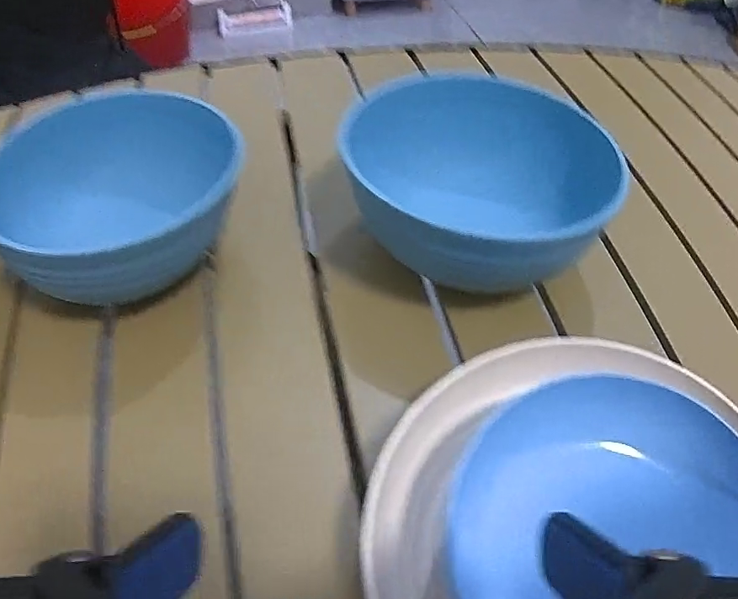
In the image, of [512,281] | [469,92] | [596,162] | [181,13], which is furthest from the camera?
[181,13]

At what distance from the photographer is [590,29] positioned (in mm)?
1816

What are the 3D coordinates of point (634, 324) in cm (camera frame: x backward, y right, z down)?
(-32.9, 14.7, 1.1)

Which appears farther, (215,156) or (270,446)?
(215,156)

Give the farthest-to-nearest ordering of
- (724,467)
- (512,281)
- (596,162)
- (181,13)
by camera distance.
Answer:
(181,13) → (596,162) → (512,281) → (724,467)

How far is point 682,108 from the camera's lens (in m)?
0.502

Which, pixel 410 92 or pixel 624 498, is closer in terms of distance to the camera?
pixel 624 498

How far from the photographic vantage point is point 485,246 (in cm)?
27.1

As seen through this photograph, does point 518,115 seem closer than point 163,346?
No

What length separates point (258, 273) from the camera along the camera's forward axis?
1.136 feet

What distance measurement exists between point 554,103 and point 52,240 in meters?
0.308

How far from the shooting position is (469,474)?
0.222 metres

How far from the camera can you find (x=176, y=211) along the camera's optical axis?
0.374 m

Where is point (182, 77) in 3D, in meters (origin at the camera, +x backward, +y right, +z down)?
(-0.504, -0.159, -0.194)

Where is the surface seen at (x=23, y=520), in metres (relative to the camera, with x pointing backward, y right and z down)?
(-0.245, -0.159, 0.097)

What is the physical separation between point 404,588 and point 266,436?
0.098m

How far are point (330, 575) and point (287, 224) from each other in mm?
211

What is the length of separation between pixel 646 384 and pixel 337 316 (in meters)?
0.157

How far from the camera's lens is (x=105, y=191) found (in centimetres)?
36.9

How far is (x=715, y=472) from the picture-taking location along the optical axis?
0.237 m

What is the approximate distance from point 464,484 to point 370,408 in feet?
0.264

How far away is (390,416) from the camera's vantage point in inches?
11.24

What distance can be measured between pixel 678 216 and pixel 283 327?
0.277m
